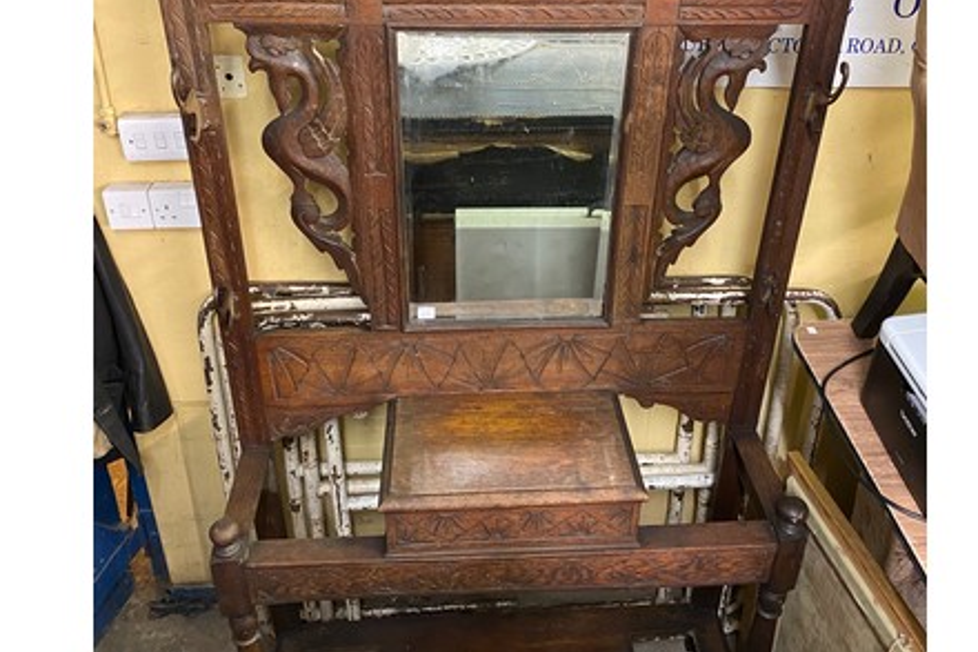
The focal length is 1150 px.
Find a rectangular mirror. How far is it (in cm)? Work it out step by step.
Location: (510, 170)
Edge pixels: (499, 317), (519, 32)
Apparent size = sqrt((519 - 499)^2 + (317 - 32)^2) = 286 px
True size ≈ 46.3 cm
Depth = focal length * true size / apparent size = 1150 * 46.3 / 286 = 186.2 cm
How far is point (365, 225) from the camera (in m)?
1.852
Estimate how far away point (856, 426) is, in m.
1.919
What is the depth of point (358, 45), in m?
1.701
